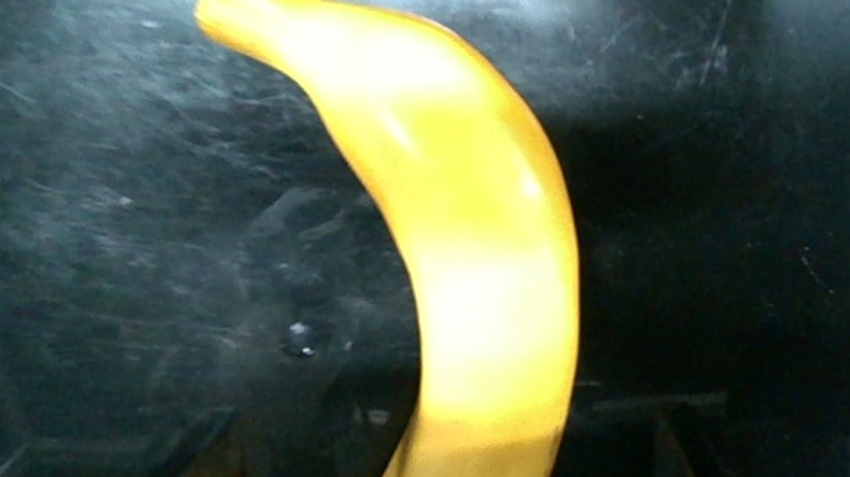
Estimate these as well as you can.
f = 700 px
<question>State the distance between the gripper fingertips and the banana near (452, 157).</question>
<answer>Roughly 6.9 centimeters</answer>
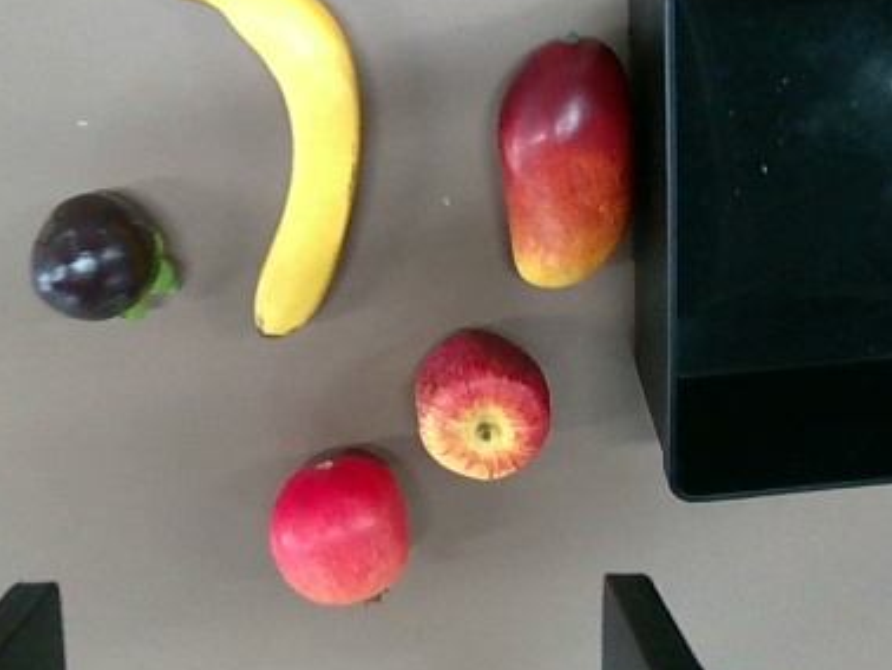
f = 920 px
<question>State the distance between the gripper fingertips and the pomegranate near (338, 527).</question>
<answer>Roughly 32.0 centimeters</answer>
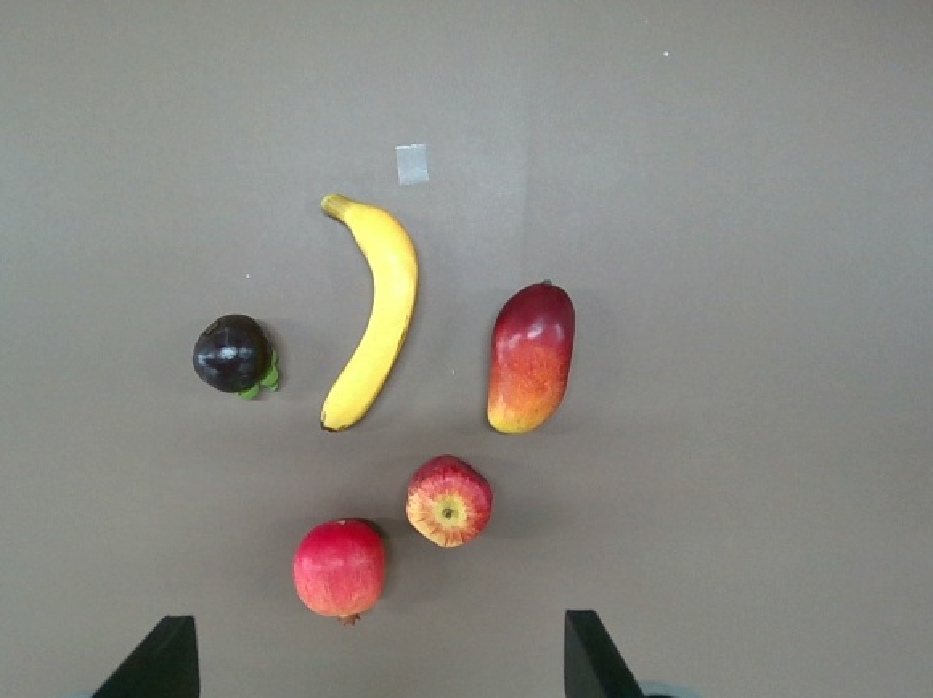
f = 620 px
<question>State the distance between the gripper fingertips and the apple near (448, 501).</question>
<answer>Roughly 32.2 centimeters</answer>
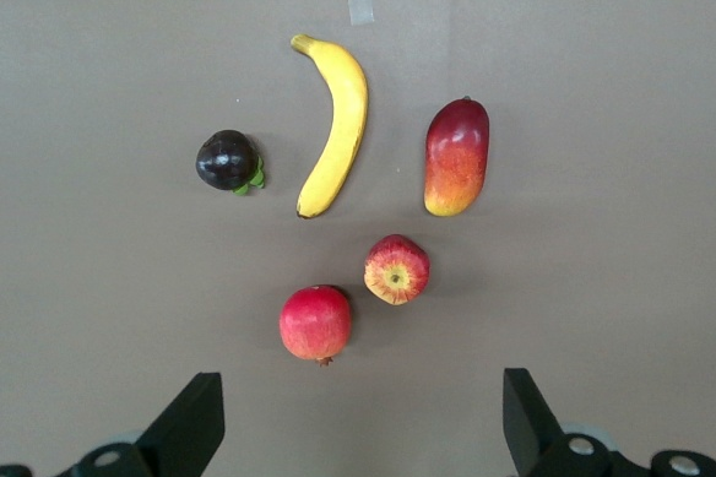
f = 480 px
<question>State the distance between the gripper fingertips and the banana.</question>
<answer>Roughly 37.3 centimeters</answer>
